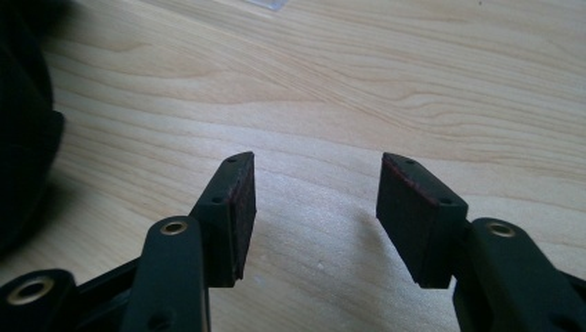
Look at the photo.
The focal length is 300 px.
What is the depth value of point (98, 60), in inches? Roughly 7 inches.
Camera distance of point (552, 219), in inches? It's roughly 5 inches from the lens.
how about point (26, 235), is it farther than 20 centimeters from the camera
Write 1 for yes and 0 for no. 0
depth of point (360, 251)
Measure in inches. 4 inches or so.
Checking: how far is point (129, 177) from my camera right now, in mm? That's 129 millimeters.
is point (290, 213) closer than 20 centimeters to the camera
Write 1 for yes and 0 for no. 1
